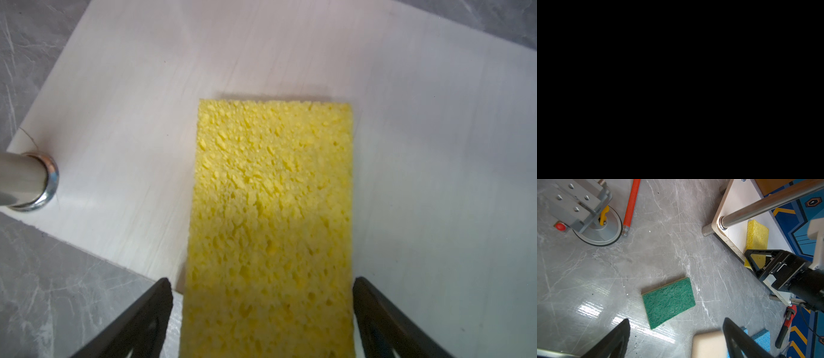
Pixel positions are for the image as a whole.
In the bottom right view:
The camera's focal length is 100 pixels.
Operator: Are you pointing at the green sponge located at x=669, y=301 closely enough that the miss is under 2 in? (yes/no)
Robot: No
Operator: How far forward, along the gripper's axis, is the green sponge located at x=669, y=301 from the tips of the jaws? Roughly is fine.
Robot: Around 4 in
